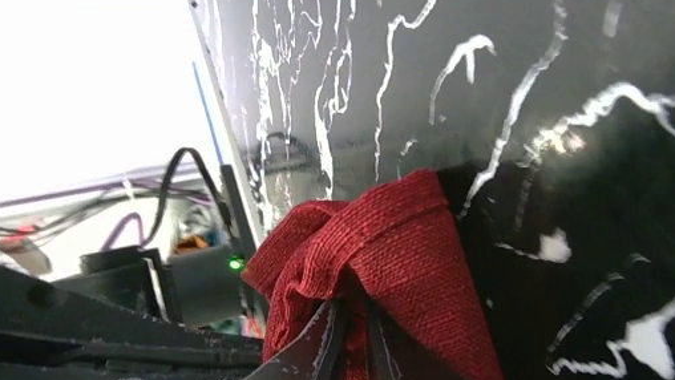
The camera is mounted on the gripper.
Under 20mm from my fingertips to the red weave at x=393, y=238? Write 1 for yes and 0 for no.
0
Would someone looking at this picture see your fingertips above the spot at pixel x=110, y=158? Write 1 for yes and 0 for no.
0
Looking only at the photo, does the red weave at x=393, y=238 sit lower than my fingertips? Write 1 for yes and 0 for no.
0
